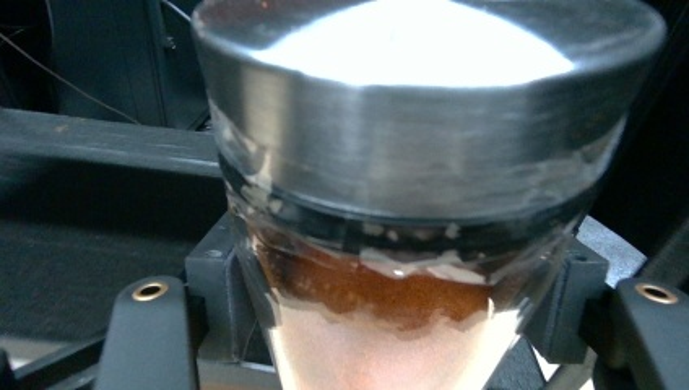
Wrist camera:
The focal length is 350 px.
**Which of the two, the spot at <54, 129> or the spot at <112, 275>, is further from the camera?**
the spot at <54, 129>

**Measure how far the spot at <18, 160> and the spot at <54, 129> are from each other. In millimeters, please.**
approx. 51 millimeters

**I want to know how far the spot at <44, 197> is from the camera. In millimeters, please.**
approx. 218 millimeters

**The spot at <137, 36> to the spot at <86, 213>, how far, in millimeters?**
approx. 1447 millimeters

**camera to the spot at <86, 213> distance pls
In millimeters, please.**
approx. 211 millimeters

